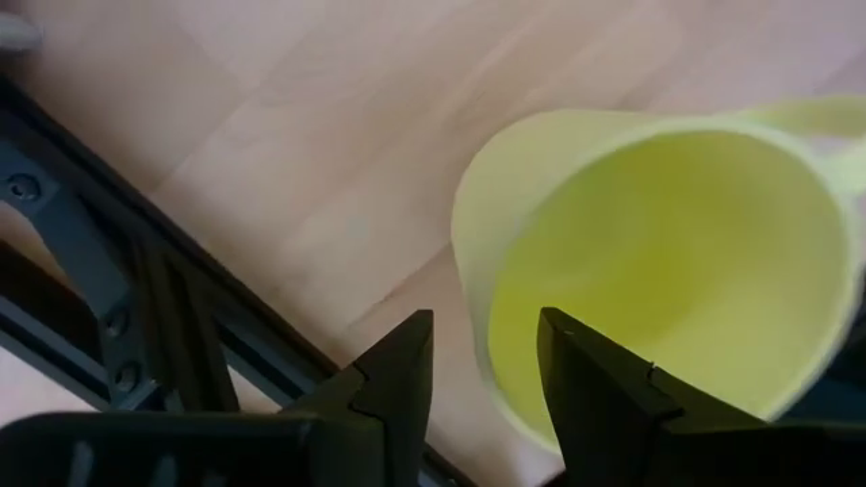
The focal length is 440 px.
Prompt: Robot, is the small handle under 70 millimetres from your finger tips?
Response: No.

